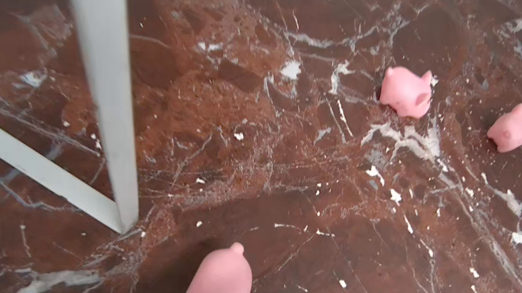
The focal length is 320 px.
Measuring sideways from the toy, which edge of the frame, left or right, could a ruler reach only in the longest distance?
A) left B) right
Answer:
A) left
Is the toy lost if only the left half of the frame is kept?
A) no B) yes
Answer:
B) yes
